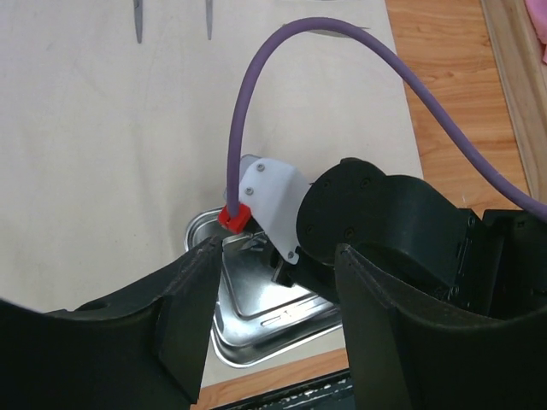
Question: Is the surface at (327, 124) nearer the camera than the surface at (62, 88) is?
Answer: No

